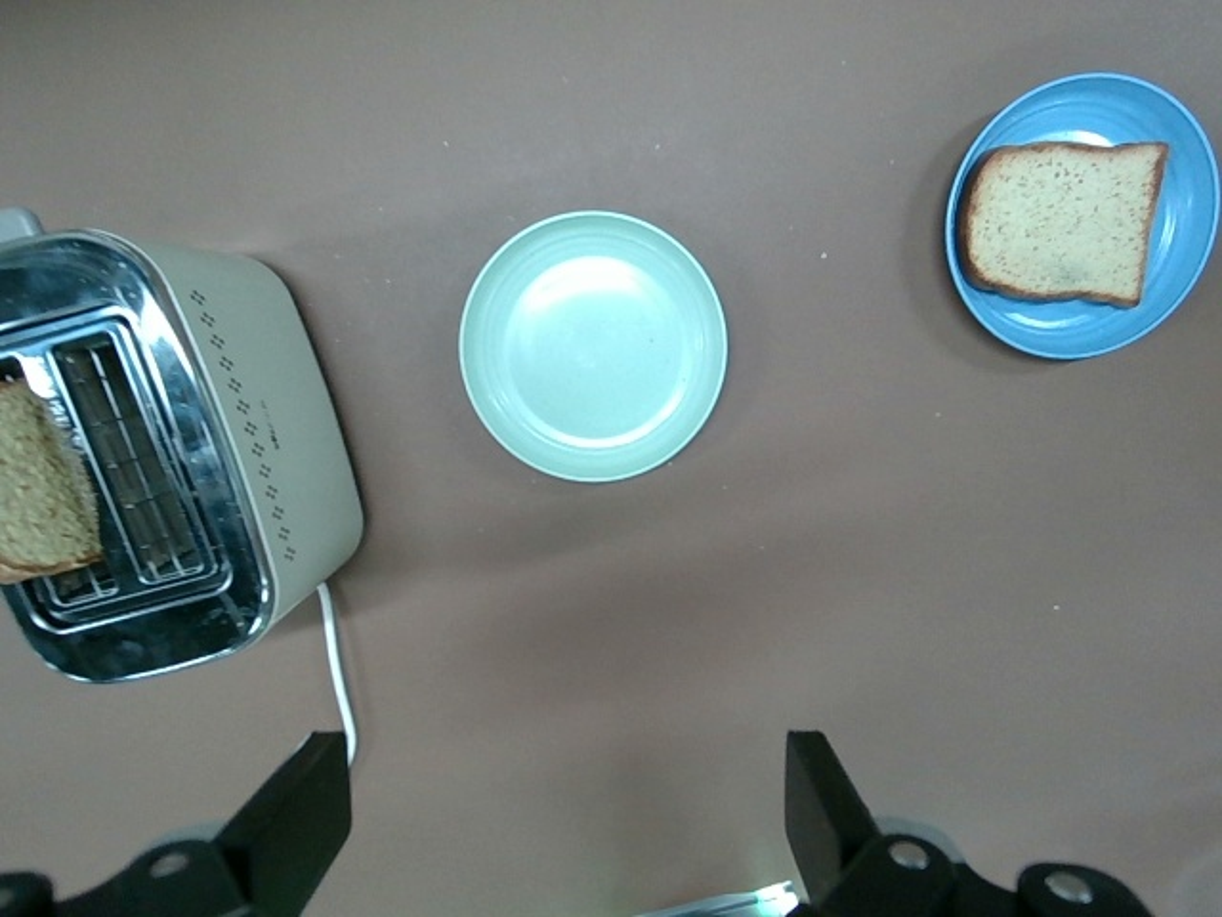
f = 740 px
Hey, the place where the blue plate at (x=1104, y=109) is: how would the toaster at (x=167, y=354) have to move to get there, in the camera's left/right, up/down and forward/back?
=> right: 59.5 cm, up: 20.0 cm and forward: 14.3 cm
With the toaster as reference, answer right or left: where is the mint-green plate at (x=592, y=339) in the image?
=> right
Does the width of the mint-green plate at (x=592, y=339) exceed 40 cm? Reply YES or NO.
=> NO
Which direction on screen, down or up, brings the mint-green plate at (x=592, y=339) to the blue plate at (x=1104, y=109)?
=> up
